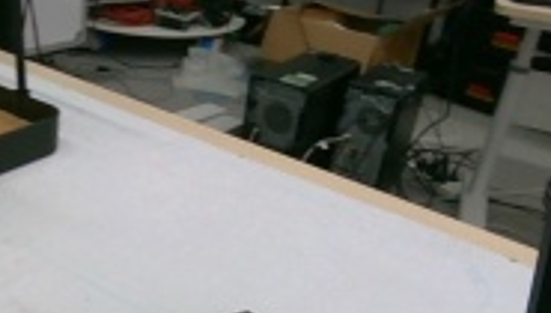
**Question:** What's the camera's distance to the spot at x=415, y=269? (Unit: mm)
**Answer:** Maybe 402 mm.

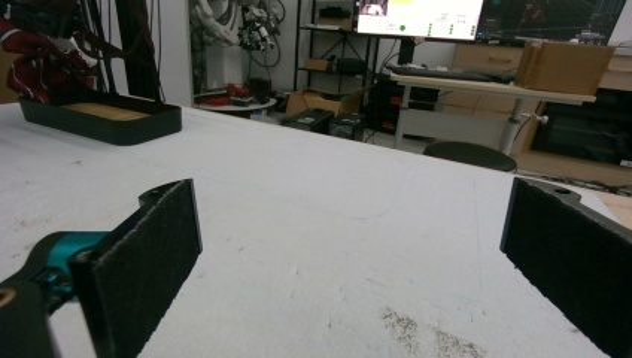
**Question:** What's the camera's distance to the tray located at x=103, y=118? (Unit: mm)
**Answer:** Maybe 360 mm.

